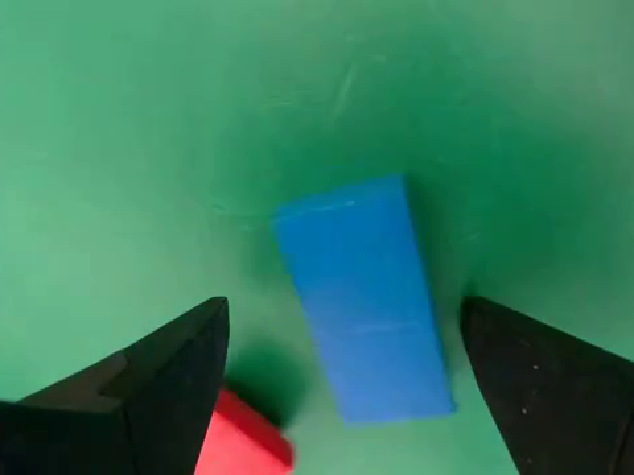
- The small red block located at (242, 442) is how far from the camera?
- 13.1 cm.
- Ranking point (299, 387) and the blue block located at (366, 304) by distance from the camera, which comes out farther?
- Point (299, 387).
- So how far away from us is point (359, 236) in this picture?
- 9.8 cm.
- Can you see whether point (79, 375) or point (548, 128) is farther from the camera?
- Point (548, 128).
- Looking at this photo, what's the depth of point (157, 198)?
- 12.6 cm.
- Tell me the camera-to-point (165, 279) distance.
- 13.7 cm.
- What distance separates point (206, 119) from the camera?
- 11.3 cm.
